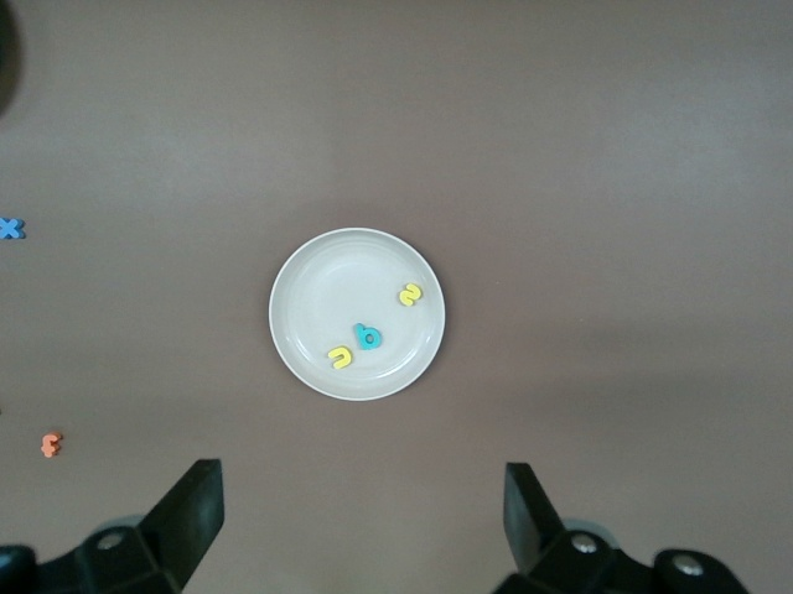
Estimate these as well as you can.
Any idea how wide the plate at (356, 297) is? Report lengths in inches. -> 7.8 inches
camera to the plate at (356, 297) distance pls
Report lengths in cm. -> 55.6 centimetres
